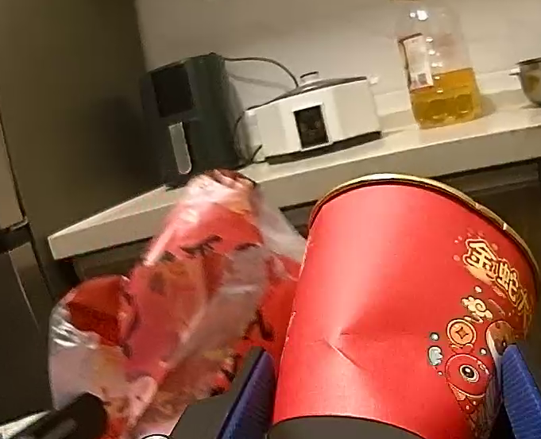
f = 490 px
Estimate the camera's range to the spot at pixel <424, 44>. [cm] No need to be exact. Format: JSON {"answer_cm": 95}
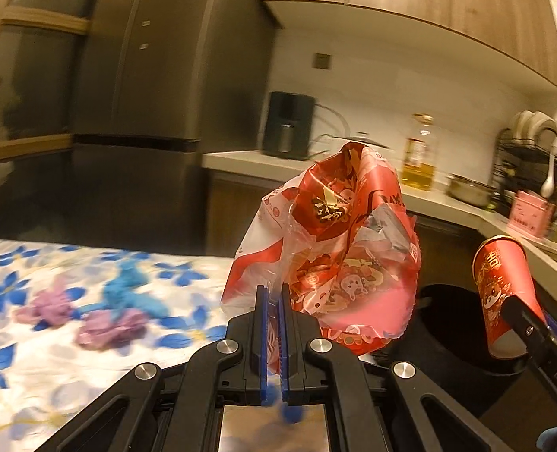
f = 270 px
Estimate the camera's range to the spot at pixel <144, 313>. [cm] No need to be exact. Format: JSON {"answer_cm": 27}
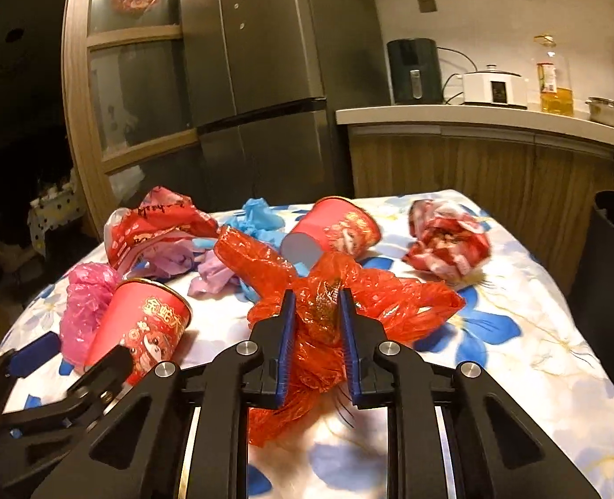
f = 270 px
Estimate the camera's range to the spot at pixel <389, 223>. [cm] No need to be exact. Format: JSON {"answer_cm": 37}
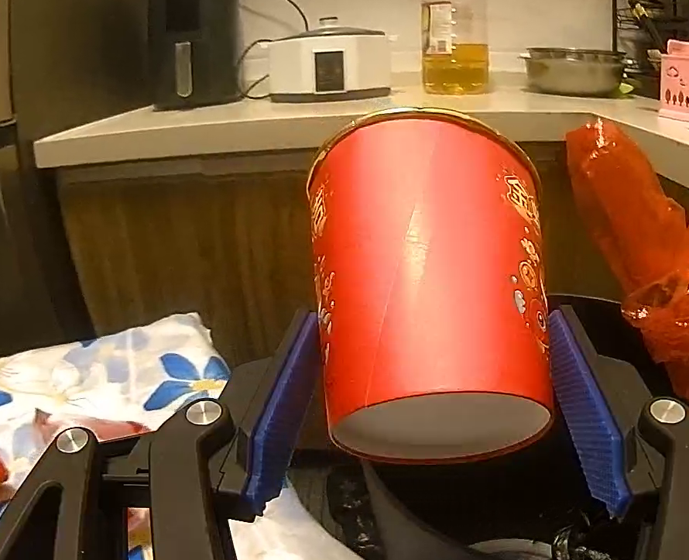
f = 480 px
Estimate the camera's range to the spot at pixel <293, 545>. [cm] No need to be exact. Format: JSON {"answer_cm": 25}
